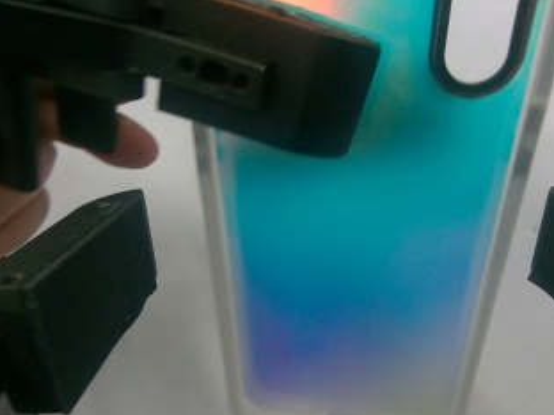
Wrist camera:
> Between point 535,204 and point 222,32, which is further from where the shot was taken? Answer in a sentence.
Of point 222,32 and point 535,204, the one sitting further away is point 535,204.
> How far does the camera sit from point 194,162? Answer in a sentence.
The depth of point 194,162 is 12 inches.
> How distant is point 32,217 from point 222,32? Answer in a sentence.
Going straight from point 222,32 to point 32,217 covers 4 inches.
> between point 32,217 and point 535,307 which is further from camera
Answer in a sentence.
Given point 32,217 and point 535,307, the farther one from the lens is point 535,307.
